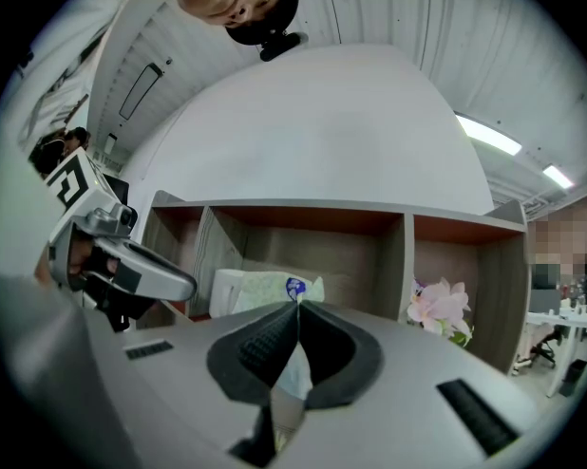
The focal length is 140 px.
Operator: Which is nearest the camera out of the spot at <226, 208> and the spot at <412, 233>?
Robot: spot at <412, 233>
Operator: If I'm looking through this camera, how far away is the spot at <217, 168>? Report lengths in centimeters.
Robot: 43.8
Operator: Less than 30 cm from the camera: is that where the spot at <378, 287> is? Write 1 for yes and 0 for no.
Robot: 1
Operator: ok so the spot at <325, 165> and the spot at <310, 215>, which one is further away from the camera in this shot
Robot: spot at <325, 165>
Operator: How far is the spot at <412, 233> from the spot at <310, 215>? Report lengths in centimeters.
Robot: 13.5
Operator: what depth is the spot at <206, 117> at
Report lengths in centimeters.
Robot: 63.5
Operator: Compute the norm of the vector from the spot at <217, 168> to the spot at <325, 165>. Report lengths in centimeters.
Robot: 36.6
